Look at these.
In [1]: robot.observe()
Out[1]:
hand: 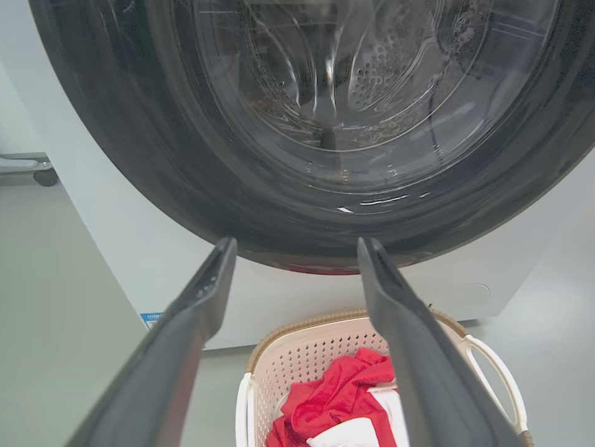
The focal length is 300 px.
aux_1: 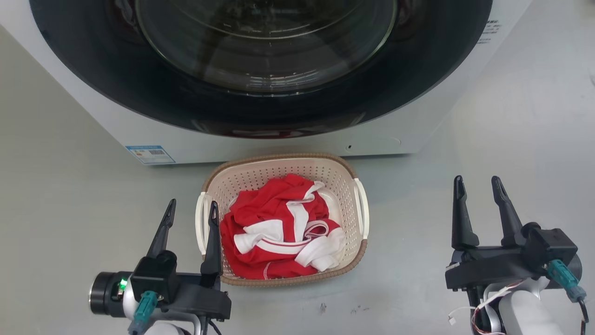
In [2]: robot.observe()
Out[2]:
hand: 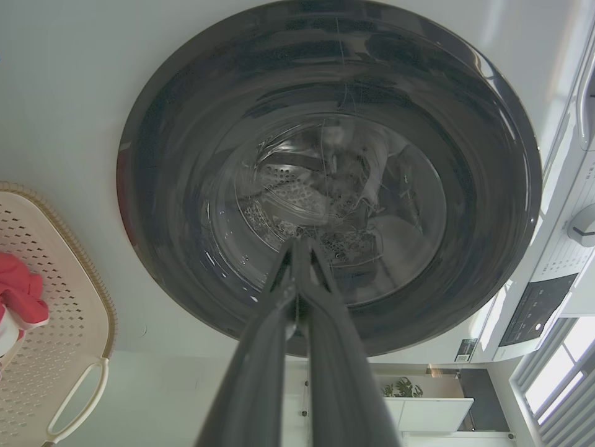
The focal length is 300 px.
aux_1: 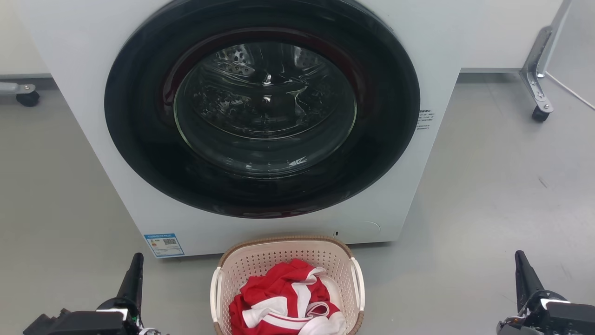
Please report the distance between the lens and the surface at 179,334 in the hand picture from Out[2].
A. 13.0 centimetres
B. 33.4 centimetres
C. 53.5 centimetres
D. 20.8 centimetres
C

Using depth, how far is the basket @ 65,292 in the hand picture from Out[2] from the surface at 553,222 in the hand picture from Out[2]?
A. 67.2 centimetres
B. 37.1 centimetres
A

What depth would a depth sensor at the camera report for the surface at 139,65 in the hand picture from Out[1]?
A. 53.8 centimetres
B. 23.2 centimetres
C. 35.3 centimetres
B

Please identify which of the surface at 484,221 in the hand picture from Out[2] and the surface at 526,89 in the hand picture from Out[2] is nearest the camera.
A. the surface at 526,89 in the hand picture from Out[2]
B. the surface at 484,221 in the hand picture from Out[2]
A

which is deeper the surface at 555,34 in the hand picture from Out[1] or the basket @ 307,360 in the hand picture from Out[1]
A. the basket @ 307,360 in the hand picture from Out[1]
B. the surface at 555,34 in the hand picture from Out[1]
A

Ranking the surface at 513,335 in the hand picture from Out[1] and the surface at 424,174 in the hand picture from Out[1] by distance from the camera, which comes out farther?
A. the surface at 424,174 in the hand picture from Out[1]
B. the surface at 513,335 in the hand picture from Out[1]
B

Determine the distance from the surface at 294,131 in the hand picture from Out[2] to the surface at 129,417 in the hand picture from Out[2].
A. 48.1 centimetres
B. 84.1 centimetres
B

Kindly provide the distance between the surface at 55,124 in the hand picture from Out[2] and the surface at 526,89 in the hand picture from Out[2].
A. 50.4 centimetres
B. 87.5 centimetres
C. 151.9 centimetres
A

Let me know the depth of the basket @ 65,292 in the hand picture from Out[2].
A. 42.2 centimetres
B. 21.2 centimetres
A

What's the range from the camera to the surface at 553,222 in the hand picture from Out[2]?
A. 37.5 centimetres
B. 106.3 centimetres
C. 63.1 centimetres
A

